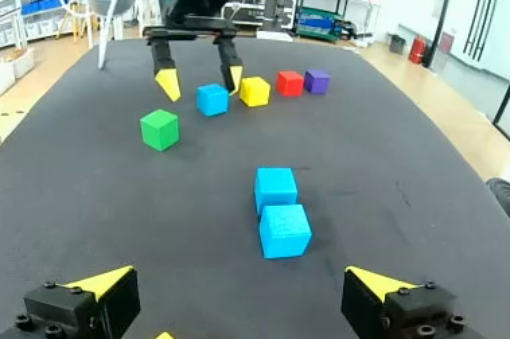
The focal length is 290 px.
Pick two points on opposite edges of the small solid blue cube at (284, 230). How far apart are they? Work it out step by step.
Actual span ~ 3.8 cm
Endpoints: (283, 206), (287, 256)
Span in pixels = sqrt((287 - 283)**2 + (256 - 206)**2) = 50 px
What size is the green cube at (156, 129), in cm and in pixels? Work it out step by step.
Actual span ~ 4.0 cm
Endpoints: (141, 129), (178, 129)
Span in pixels = 178 - 141 = 37 px
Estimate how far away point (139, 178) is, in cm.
26.1
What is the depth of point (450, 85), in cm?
334.5
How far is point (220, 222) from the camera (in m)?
0.232
